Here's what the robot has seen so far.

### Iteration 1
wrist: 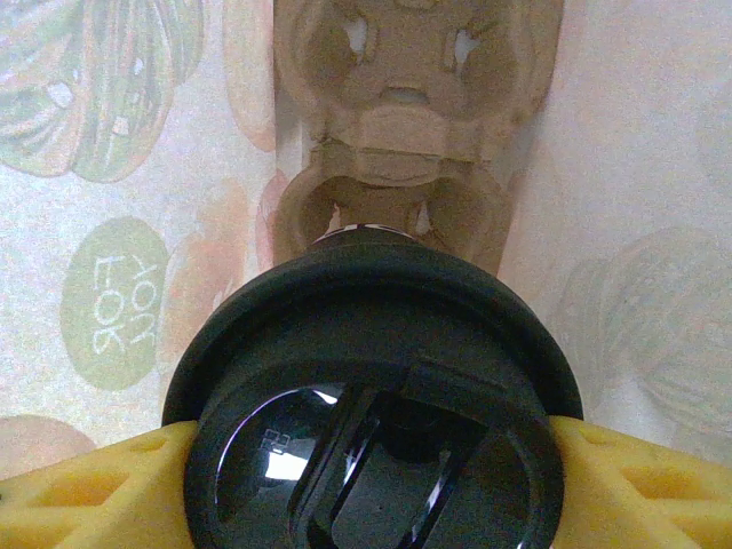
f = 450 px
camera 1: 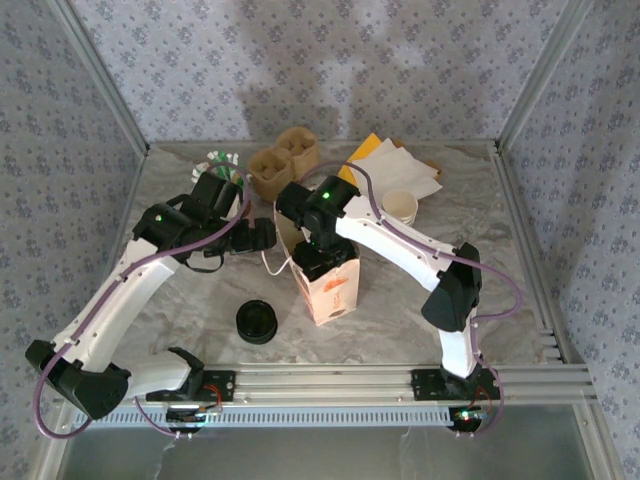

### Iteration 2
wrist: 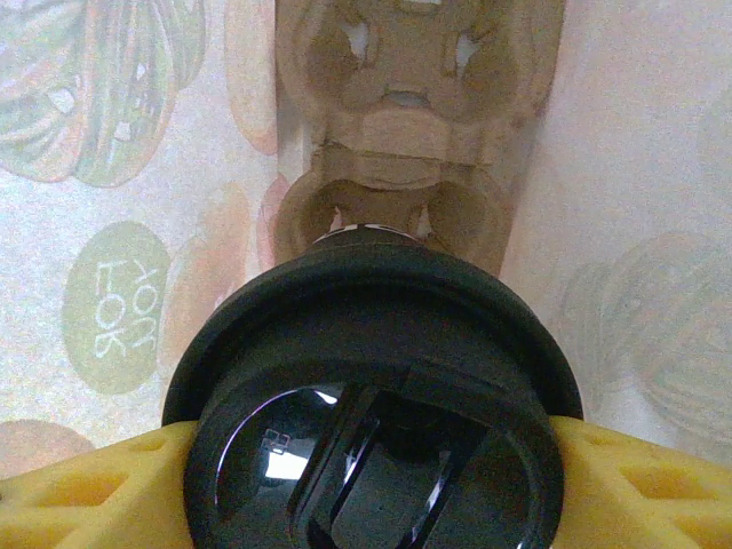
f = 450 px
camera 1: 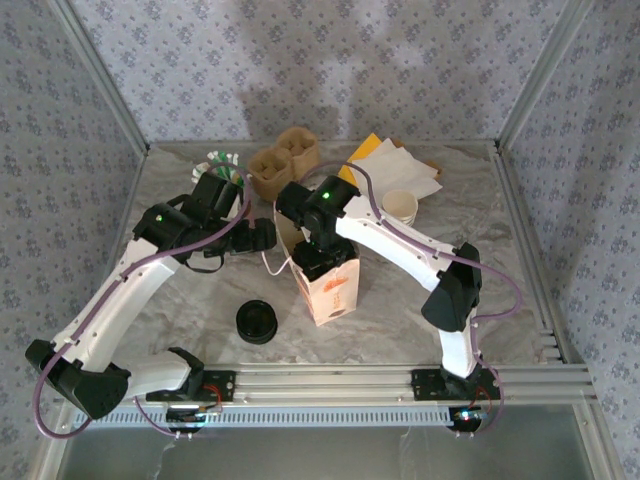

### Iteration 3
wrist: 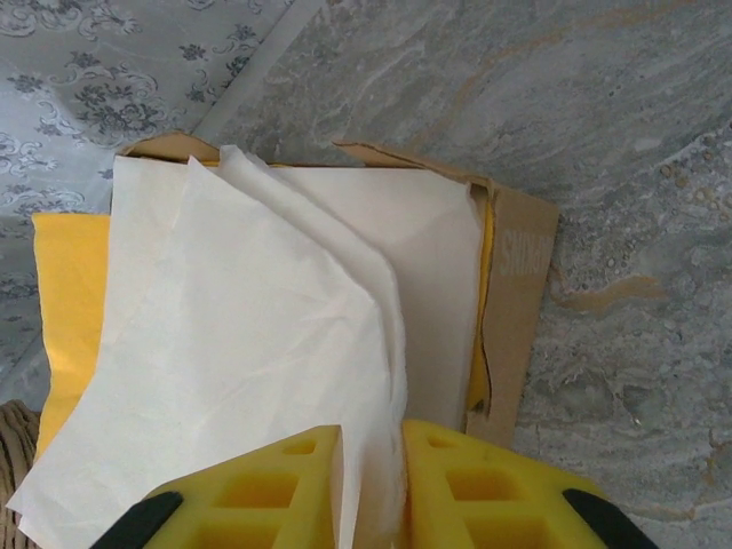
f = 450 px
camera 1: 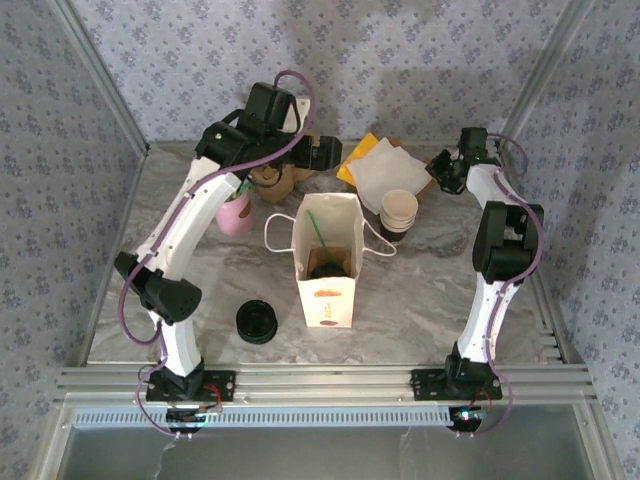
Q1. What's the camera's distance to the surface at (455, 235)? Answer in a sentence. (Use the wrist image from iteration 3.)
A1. That's 12.7 cm.

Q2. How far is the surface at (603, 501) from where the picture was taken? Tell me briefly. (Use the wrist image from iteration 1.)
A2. 6.5 cm or so.

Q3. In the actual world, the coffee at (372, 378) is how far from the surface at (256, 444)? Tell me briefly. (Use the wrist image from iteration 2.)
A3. Estimated: 2.6 cm.

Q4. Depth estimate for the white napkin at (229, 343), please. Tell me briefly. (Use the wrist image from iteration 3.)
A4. Approximately 18.7 cm.

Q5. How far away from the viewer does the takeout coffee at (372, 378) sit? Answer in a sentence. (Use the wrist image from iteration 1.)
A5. Its depth is about 6.6 cm.

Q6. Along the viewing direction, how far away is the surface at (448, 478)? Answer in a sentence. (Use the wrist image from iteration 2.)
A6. It's about 7.6 cm away.

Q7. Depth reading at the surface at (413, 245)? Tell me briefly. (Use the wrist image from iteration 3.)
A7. 13.8 cm, roughly.

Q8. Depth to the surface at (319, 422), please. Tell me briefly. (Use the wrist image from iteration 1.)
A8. Close to 7.5 cm.

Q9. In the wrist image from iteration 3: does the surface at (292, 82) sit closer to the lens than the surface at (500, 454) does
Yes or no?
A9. No.

